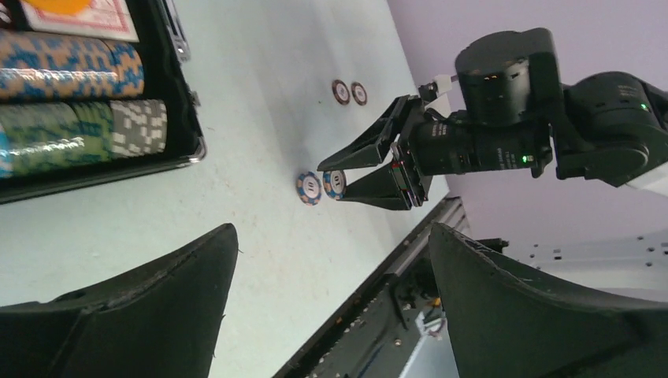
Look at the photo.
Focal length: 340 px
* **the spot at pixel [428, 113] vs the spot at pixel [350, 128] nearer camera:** The spot at pixel [428, 113].
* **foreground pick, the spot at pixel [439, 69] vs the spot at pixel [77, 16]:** The spot at pixel [77, 16].
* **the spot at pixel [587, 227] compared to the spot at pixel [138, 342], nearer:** The spot at pixel [138, 342].
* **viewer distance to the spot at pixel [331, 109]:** 19.4in.
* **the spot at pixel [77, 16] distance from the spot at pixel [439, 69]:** 26.9in.
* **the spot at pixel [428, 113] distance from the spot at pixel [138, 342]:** 14.4in.
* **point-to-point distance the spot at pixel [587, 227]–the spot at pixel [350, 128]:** 22.0in.
